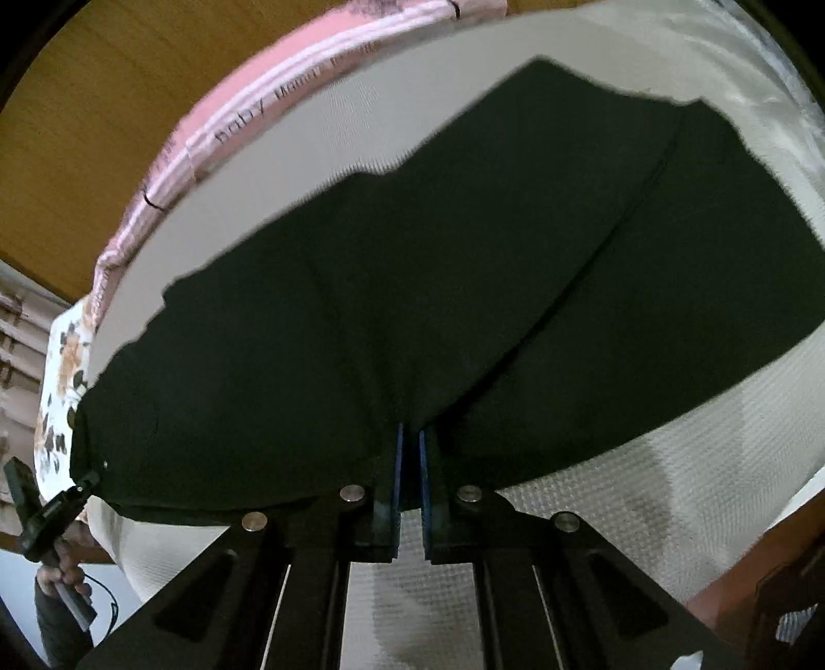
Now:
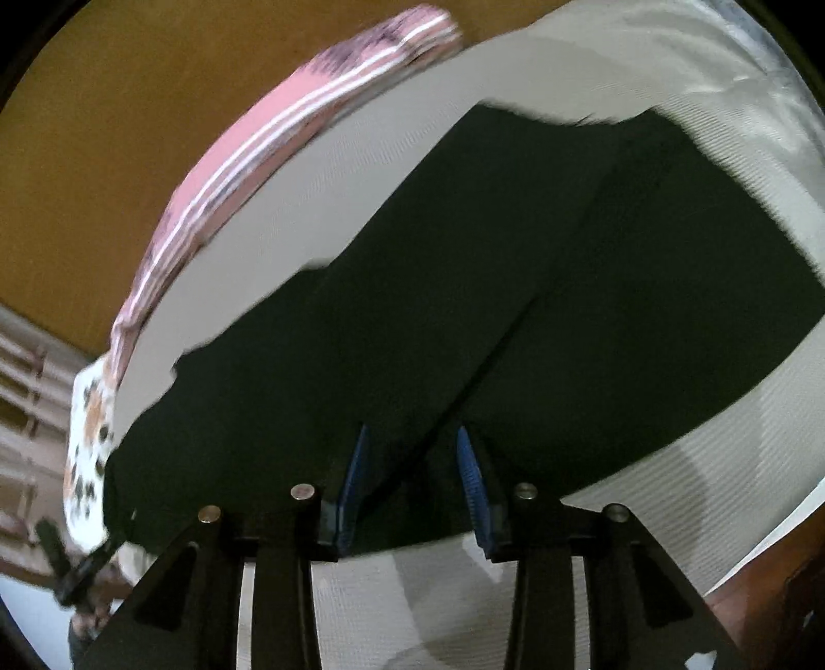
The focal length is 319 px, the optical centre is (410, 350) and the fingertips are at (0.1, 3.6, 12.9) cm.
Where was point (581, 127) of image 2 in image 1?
[635, 100]
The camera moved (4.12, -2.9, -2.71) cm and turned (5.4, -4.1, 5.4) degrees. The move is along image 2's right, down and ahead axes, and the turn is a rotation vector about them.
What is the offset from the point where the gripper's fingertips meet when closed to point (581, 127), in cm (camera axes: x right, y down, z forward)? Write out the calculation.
Same point in image 1: (635, 100)
Lens distortion: too large to triangulate
Estimated depth ≈ 16.6 cm
Right of the camera ≈ 12.6 cm
Down from the camera ≈ -16.4 cm
From the fingertips = (right, down, depth) - fingertips = (12.6, -16.4, 16.6) - (0.1, 3.6, 12.9) = (12.5, -20.0, 3.7) cm
Between the fingers? no
